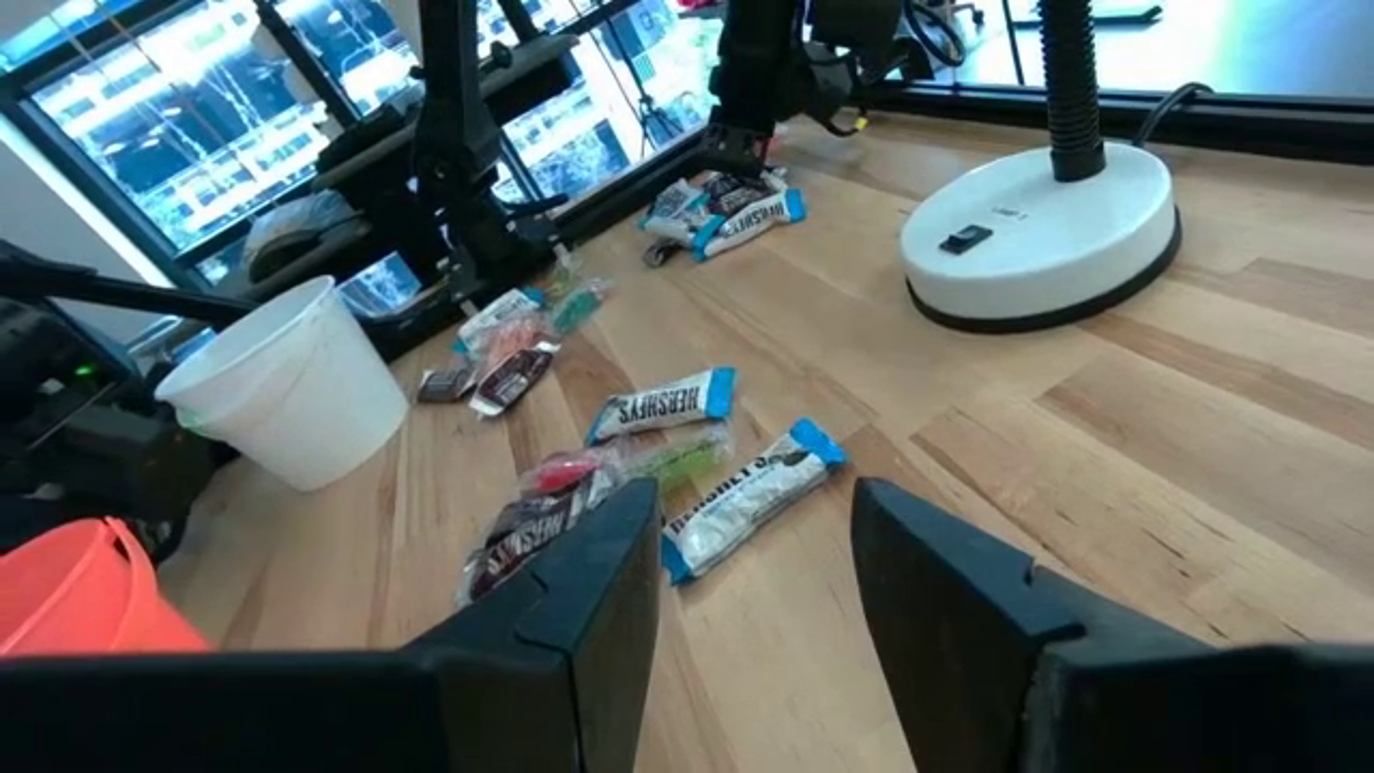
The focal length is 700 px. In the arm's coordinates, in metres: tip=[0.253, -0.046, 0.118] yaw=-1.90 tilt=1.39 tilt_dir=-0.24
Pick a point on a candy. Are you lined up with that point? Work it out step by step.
Candy: at (703, 535)
Where the gripper would land if it went straight down: below the picture
Gap right in the picture ≈ -0.066 m
Gap up in the picture ≈ 0.131 m
Picture right, in the arm's axes = (cos(yaw), sin(yaw)) = (cos(-1.90), sin(-1.90)) = (-0.323, -0.946)
Picture up, in the arm's axes = (-sin(yaw), cos(yaw)) = (0.946, -0.323)
Move = gap right × picture right + gap up × picture up = -0.066 × (-0.323, -0.946) + 0.131 × (0.946, -0.323) = (0.145, 0.020) m
Target = tip + move = (0.253, -0.046) + (0.145, 0.020) = (0.398, -0.026) m
Length of the move = √(0.145² + 0.020²) = 0.146 m
Lined up (within 0.02 m)? 0.146 ≥ 0.02, so no
